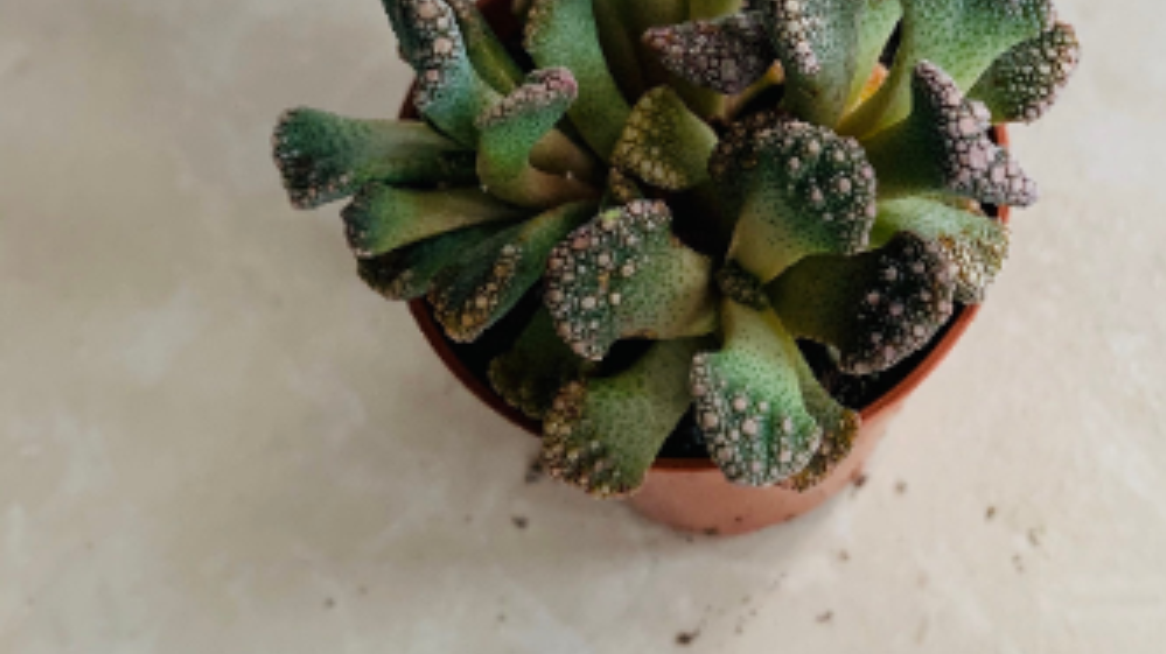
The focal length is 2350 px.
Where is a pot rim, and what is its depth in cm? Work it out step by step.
Position in the image: (516, 417)
Opposite edges: (404, 117), (936, 361)
Span in pixels = sqrt((936 - 404)^2 + (361 - 117)^2) = 585 px
Physical span ≈ 8.3 cm
Distance = focal length * physical span / span in pixels = 2350 * 8.3 / 585 = 33.3 cm
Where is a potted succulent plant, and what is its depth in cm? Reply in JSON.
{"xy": [695, 159], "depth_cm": 29.3}
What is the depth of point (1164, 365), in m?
0.392
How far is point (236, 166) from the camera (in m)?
0.402
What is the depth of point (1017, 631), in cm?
37.5
